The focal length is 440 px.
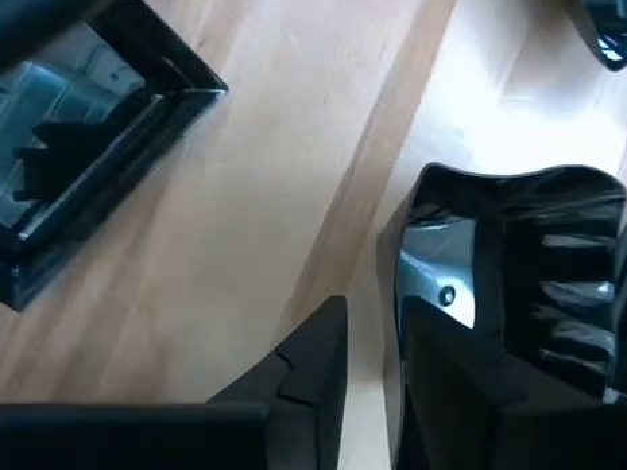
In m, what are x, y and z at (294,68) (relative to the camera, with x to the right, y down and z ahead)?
(-0.005, -0.045, 0.119)

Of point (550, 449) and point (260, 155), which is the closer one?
point (550, 449)

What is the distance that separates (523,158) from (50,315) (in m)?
0.16

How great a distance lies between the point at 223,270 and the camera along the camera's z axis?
0.12 meters

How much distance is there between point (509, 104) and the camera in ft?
0.51

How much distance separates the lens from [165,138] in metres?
0.09

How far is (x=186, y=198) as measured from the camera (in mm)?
112

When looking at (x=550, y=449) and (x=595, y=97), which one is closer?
(x=550, y=449)

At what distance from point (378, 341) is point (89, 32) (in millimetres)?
115

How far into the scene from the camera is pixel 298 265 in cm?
12.8

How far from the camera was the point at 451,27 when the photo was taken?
139 millimetres

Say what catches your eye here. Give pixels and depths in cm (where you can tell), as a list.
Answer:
- lobed plate (537, 265)
- square plate (38, 171): 9.4 cm

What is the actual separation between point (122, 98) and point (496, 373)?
9.3 cm

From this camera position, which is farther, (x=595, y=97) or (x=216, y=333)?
(x=595, y=97)

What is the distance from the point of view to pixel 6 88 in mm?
91

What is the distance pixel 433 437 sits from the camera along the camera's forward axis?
0.08 metres

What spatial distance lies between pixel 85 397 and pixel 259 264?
0.175 feet

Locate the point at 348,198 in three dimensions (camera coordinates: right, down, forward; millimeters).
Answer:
(11, -11, 132)
